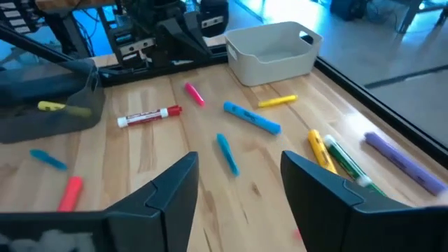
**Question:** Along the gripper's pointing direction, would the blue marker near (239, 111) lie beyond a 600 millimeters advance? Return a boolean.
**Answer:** False

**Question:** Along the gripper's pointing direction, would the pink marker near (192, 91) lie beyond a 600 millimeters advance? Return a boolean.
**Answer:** False

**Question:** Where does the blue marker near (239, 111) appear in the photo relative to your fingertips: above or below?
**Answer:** In the photo, the blue marker near (239, 111) is above the fingertips.

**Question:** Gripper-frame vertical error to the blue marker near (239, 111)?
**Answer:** Shift 74 millimeters down.

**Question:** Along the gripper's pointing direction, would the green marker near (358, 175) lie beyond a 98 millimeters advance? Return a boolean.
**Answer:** True

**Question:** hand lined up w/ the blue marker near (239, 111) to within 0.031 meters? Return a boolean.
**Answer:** False

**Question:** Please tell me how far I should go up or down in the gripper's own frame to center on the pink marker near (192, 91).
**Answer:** It's 53 millimeters down.

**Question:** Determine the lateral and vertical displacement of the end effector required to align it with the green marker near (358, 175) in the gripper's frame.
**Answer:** You'd move 180 millimeters right and 123 millimeters down.

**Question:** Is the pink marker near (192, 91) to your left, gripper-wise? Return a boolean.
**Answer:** True

